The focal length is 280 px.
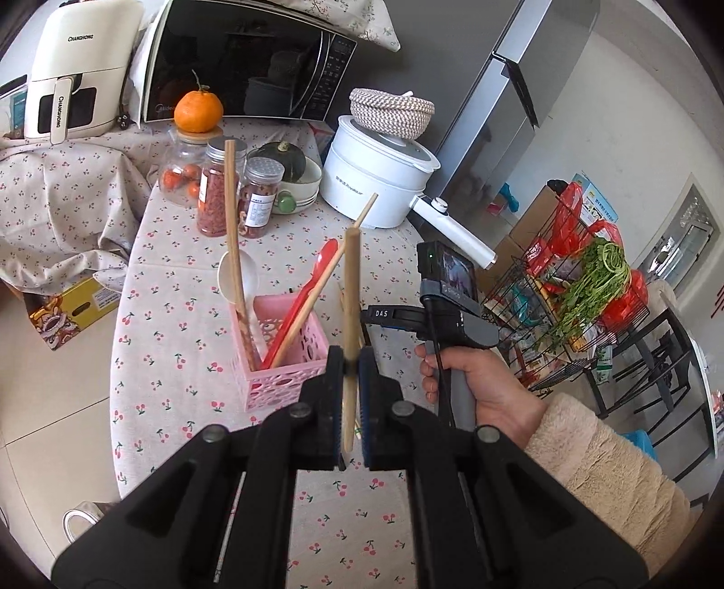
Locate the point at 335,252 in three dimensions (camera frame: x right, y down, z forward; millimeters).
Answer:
(-12, -29, 246)

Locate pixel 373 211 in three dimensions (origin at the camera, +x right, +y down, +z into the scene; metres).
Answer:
(0.048, -0.147, 0.542)

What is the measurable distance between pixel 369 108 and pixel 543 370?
653 mm

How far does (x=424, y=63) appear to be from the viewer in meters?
0.556

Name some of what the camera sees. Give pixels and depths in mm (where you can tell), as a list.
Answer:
- pink basket (289, 367): 201 mm
- pale wooden chopstick (349, 308)
- white spoon (250, 278): 218 mm
- glossy red spoon (324, 260): 246 mm
- cherry-print cloth (181, 317): 287 mm

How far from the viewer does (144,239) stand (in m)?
0.327

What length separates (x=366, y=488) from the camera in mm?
235

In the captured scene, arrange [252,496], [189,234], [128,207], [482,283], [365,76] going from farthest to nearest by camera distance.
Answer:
1. [482,283]
2. [365,76]
3. [128,207]
4. [189,234]
5. [252,496]

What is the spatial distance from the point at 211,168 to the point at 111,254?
13.98 inches

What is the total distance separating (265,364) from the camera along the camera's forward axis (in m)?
0.239

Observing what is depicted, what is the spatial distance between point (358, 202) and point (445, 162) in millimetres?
299

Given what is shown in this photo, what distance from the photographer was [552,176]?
201.6 centimetres

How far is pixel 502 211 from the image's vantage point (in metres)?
2.365

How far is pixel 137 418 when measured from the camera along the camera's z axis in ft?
0.622

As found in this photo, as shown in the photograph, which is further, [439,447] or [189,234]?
[189,234]

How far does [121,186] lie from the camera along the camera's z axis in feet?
1.209

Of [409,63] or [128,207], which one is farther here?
[409,63]

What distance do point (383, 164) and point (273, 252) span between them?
24.7cm
